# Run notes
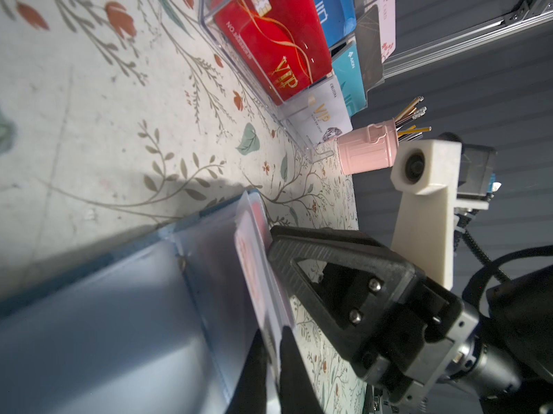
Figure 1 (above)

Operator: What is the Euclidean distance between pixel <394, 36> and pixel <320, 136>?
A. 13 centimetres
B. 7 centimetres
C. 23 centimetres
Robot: A
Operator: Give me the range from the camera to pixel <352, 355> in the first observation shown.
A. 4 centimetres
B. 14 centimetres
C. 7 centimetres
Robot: B
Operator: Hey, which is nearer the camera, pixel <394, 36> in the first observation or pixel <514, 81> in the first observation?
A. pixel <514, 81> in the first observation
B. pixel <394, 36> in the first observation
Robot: B
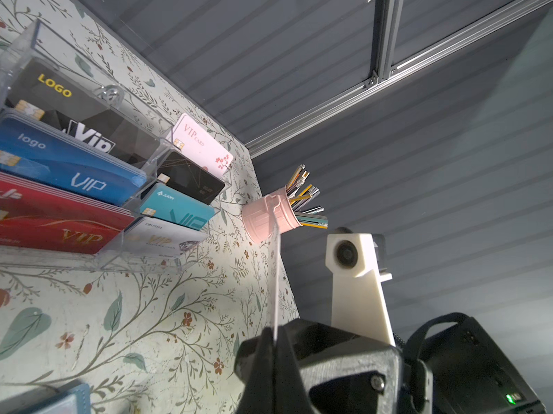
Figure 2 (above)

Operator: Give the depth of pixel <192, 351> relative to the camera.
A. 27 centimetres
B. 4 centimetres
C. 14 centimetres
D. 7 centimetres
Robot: A
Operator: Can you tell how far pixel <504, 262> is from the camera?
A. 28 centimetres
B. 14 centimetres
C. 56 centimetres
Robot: C
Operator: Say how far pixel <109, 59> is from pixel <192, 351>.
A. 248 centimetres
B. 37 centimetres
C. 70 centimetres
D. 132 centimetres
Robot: B
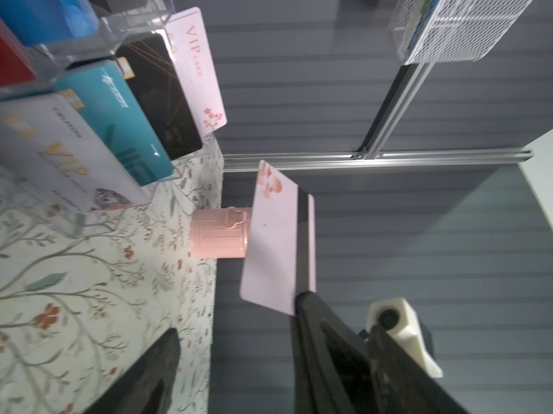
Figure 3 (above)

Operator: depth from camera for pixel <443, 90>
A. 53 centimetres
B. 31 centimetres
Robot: A
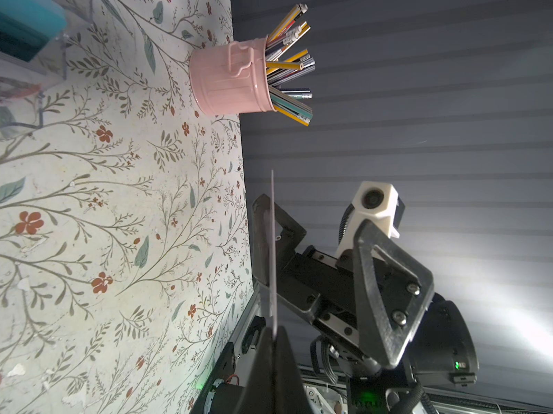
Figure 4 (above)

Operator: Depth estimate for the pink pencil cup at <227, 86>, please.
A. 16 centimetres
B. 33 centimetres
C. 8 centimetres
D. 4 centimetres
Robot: B
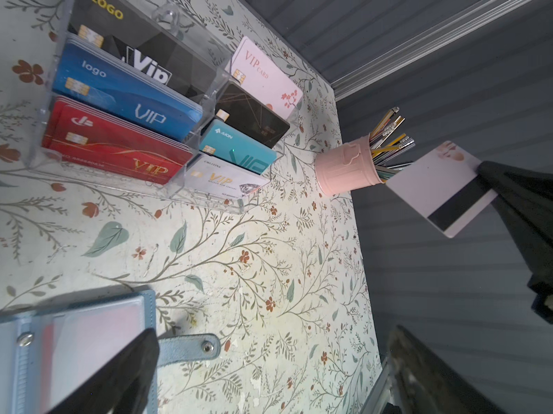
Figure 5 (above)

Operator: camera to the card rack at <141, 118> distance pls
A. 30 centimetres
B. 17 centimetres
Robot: B
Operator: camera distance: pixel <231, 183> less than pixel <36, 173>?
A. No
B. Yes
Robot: A
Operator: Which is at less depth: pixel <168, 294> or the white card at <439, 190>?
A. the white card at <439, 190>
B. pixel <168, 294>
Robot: A
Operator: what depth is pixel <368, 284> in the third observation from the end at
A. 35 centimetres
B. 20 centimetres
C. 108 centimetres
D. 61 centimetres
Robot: D
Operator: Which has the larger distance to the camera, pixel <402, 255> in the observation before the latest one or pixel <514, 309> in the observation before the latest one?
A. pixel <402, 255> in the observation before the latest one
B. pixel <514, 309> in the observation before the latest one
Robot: B
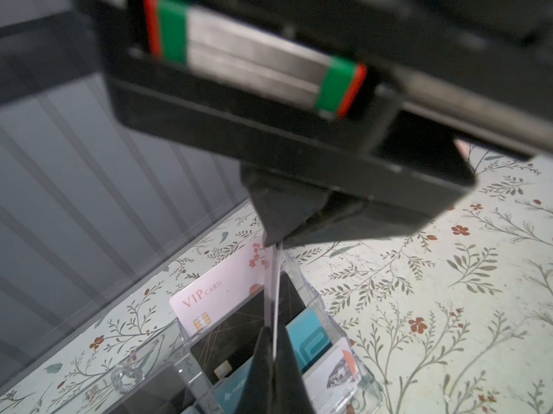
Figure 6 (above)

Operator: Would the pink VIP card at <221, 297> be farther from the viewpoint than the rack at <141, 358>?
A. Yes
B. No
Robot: B
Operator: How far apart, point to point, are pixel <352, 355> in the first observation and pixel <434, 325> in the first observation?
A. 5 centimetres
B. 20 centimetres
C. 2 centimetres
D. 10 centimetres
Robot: A
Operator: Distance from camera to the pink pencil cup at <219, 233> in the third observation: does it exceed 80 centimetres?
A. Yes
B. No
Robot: B
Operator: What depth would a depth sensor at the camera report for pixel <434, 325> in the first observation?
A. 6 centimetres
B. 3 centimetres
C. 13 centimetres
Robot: C
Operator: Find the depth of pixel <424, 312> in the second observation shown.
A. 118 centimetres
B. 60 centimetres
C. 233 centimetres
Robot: B
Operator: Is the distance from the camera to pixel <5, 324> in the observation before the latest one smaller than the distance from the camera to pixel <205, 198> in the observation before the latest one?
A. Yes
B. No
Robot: A
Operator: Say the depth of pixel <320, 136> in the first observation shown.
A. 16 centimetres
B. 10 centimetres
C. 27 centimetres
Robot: C
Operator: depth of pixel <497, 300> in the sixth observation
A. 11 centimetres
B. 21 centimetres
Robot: B
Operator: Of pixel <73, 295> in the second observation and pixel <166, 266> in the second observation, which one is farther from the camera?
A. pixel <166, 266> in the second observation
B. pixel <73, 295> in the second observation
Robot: A
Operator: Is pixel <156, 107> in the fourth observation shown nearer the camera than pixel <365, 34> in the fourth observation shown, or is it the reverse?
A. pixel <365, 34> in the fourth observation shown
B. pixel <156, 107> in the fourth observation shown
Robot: B
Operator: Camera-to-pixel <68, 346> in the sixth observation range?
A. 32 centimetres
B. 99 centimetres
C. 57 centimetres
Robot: A
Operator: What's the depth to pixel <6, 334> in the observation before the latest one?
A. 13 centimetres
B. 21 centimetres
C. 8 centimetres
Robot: A
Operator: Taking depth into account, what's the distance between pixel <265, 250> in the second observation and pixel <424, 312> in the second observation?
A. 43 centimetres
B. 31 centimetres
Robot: A
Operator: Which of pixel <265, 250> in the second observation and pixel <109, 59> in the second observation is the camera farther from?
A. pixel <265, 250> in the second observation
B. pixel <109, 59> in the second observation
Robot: A
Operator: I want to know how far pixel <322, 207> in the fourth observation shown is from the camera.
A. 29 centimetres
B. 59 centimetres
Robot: B
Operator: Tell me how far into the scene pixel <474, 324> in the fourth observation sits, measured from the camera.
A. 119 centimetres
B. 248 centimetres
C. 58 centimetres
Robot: C
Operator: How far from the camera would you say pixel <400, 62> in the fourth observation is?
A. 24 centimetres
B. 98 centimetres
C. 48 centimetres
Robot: C
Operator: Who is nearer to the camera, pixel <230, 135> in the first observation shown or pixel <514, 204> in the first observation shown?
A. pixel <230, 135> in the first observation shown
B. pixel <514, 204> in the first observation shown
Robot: A
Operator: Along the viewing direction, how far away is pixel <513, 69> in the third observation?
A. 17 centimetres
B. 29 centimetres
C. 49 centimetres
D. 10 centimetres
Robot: C
